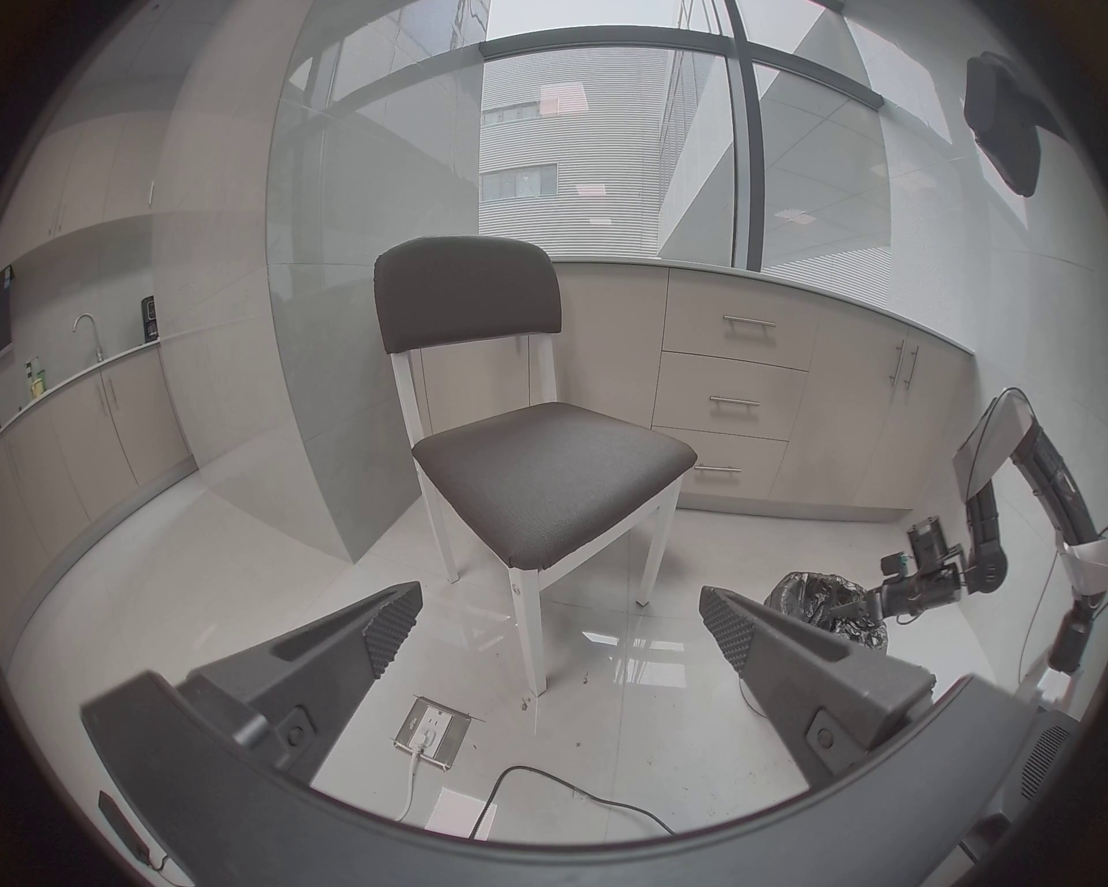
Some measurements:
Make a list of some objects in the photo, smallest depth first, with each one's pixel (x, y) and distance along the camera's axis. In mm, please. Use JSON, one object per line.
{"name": "brown chair", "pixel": [546, 486], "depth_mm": 379}
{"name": "beige drawer cabinet", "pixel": [735, 317], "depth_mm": 683}
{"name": "beige drawer cabinet", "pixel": [698, 392], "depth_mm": 799}
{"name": "beige drawer cabinet", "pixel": [607, 347], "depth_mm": 803}
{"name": "beige drawer cabinet", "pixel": [727, 465], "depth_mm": 878}

